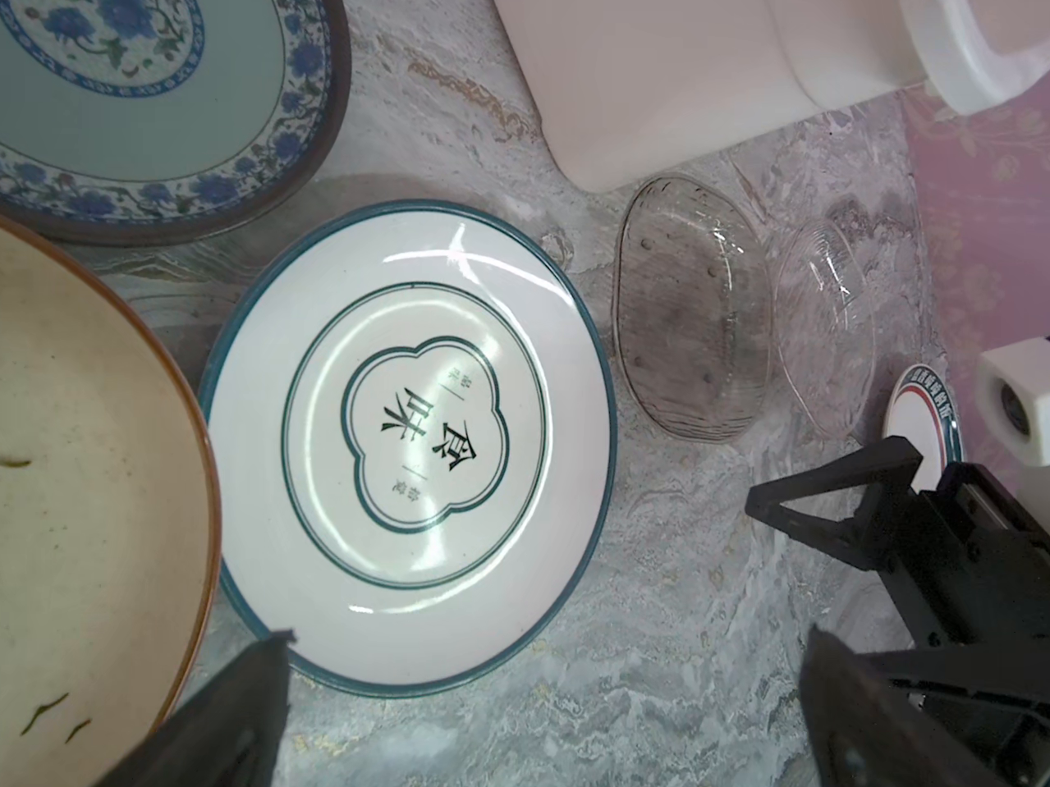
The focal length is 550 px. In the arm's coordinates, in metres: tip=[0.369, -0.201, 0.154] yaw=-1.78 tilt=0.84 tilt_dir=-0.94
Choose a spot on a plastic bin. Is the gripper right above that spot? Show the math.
Plastic bin: pixel (717, 0)
Where the gripper would land: (315, 538)
Offset right in the picture ≈ 0.090 m
Offset up in the picture ≈ 0.168 m
Picture right, in the arm's axes = (cos(yaw), sin(yaw)) = (cos(-1.78), sin(-1.78)) = (-0.208, -0.978)
Picture up, in the arm's axes = (-sin(yaw), cos(yaw)) = (0.978, -0.208)
Move = offset right × picture right + offset up × picture up = 0.090 × (-0.208, -0.978) + 0.168 × (0.978, -0.208) = (0.146, -0.123) m
New position = tip + move = (0.369, -0.201) + (0.146, -0.123) = (0.515, -0.324) m
Distance to move = √(0.146² + (-0.123)²) = 0.191 m
Lined up (within 0.02 m)? 0.191 ≥ 0.02, so no
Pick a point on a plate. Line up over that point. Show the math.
Plate: pixel (405, 386)
Where the gripper would land: (315, 538)
Offset right in the picture ≈ 0.034 m
Offset up in the picture ≈ 0.053 m
Picture right, in the arm's axes = (cos(yaw), sin(yaw)) = (cos(-1.78), sin(-1.78)) = (-0.208, -0.978)
Picture up, in the arm's axes = (-sin(yaw), cos(yaw)) = (0.978, -0.208)
Move = offset right × picture right + offset up × picture up = 0.034 × (-0.208, -0.978) + 0.053 × (0.978, -0.208) = (0.045, -0.044) m
New position = tip + move = (0.369, -0.201) + (0.045, -0.044) = (0.414, -0.245) m
Distance to move = √(0.045² + (-0.044)²) = 0.063 m
Lined up before the move (within 0.02 m)? 0.063 ≥ 0.02, so no
